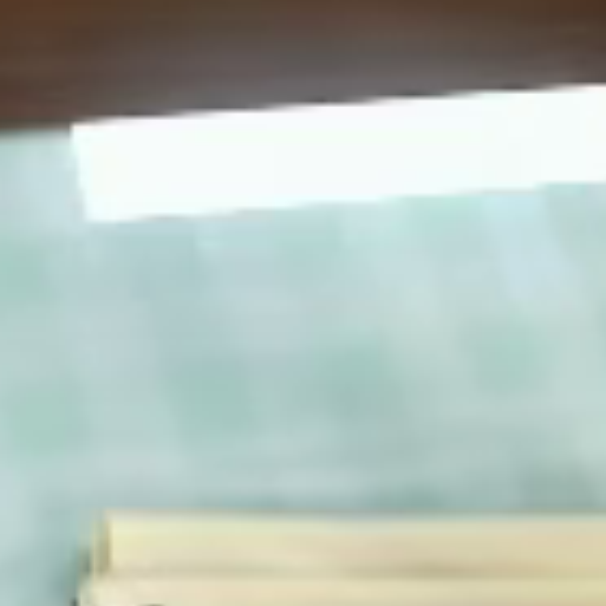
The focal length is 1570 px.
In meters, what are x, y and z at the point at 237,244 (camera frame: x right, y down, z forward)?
(-0.031, -0.028, 0.759)

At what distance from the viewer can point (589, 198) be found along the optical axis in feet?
2.77

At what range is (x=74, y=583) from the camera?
638 millimetres

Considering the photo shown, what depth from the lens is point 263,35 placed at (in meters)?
0.83

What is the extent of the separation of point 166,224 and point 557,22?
27.7cm

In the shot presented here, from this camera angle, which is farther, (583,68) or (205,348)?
(583,68)

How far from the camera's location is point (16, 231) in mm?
723

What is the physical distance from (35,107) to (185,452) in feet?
0.64

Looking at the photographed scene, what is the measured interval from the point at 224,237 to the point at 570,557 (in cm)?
22.1

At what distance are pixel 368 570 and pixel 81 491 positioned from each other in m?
0.13

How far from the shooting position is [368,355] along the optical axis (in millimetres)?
749

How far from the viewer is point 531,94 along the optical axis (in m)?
0.87

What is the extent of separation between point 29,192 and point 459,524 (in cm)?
25.2

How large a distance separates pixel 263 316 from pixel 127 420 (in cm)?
9.2

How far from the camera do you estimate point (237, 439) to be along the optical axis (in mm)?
702

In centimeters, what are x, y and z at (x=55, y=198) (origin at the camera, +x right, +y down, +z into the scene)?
(-11.7, -5.0, 74.0)

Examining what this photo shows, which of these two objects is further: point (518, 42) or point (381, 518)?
point (518, 42)

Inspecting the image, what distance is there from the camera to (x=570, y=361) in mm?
785

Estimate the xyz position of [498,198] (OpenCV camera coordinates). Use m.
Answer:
(0.099, -0.053, 0.824)

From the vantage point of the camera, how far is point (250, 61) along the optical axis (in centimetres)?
81.6

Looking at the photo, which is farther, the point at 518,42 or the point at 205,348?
the point at 518,42
